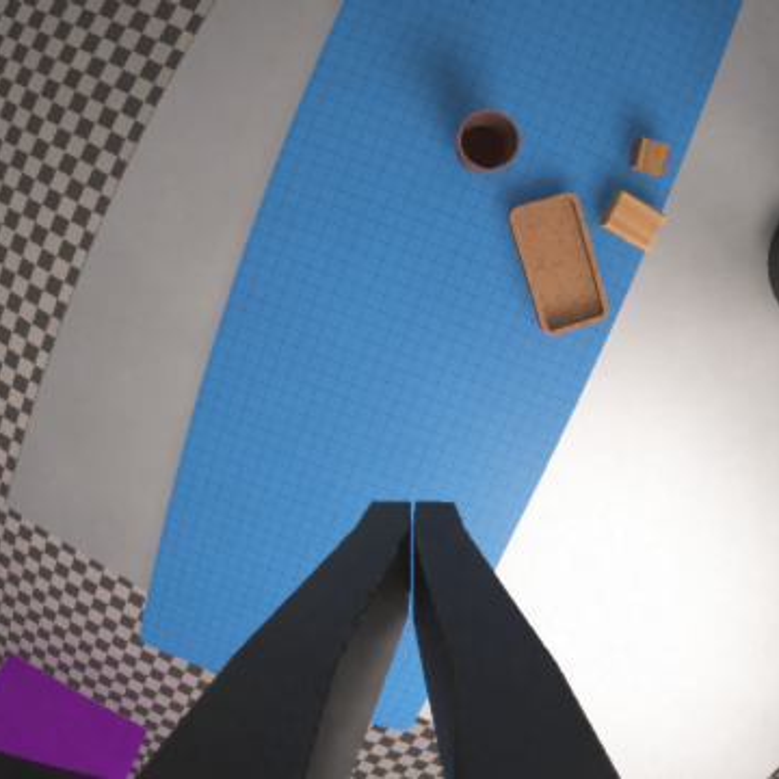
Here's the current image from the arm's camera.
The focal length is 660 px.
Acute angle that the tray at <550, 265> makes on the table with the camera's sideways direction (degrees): 71
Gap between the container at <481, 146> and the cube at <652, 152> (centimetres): 7.6
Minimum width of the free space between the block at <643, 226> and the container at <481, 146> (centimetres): 6.9
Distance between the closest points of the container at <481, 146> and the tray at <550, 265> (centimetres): 2.5
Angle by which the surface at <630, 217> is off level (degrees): 0
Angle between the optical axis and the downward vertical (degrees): 16
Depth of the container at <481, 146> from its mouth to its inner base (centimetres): 4.5
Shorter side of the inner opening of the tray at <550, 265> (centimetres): 3.6
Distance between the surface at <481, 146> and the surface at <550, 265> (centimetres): 8.2
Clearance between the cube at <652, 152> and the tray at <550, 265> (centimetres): 4.0
